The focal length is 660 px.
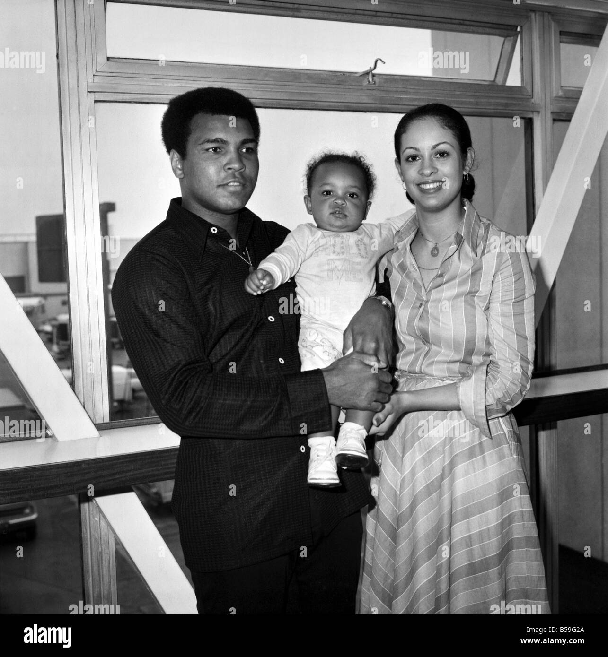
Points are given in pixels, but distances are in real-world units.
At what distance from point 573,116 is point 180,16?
5.72 feet

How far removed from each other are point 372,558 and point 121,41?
192 cm

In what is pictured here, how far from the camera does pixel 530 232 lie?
9.50ft

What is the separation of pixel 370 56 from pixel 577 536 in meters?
2.68

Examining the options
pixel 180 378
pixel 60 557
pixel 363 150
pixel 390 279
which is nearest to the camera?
pixel 180 378

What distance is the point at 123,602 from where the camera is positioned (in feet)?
11.5

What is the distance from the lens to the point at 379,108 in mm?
2688

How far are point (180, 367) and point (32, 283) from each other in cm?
144

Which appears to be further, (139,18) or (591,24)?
(591,24)

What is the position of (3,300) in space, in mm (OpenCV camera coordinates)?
(-965, -89, 2105)

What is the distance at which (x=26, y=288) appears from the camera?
251cm

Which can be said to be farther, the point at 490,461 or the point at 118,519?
the point at 118,519

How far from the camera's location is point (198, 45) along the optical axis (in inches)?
96.2

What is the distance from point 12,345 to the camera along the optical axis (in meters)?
2.12

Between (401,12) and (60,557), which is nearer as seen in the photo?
(401,12)

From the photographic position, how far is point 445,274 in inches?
65.3

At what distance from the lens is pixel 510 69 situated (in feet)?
9.80

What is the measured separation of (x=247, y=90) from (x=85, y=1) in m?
0.62

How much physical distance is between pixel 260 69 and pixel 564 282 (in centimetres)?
190

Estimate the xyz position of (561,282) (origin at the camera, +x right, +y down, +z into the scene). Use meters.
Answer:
(1.32, -0.23, 3.36)

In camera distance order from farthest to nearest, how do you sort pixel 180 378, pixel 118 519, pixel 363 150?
pixel 363 150
pixel 118 519
pixel 180 378

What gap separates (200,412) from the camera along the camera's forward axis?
1473mm

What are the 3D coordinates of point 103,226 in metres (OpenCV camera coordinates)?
(-0.72, -0.37, 2.35)
